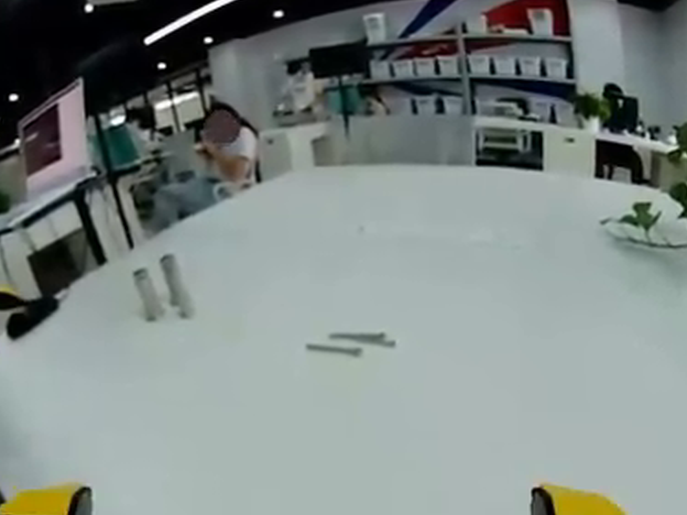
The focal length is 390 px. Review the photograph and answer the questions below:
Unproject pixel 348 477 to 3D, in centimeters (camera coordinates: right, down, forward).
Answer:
(0.6, 13.5, 21.3)

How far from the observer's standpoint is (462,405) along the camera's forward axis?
259mm

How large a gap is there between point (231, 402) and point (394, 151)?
1.059 metres

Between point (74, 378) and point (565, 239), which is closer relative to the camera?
point (74, 378)

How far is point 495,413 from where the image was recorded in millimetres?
248

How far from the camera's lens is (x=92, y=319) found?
45.8 centimetres

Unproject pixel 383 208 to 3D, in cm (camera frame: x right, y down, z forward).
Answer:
(7.7, -9.5, 73.5)

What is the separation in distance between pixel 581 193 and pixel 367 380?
0.758 m

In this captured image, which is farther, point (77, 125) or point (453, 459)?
point (77, 125)

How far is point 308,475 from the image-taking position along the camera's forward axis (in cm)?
21.6

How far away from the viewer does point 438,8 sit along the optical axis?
175.44 inches

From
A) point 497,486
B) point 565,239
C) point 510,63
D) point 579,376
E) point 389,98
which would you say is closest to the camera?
point 497,486

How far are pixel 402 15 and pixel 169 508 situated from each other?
587.4cm

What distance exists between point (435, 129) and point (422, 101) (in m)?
4.279

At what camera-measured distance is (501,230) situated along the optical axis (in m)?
0.579

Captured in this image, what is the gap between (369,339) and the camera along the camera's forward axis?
34.9cm

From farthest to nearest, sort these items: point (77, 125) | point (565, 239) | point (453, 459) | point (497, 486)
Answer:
point (77, 125) → point (565, 239) → point (453, 459) → point (497, 486)

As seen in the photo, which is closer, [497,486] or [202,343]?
[497,486]

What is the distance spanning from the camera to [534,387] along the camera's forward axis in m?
0.265

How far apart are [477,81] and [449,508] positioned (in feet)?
17.216

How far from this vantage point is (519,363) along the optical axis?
29.3 cm

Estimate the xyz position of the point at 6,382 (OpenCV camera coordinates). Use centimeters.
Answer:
(-42.0, 13.8, 32.9)

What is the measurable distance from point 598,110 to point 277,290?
321.0cm
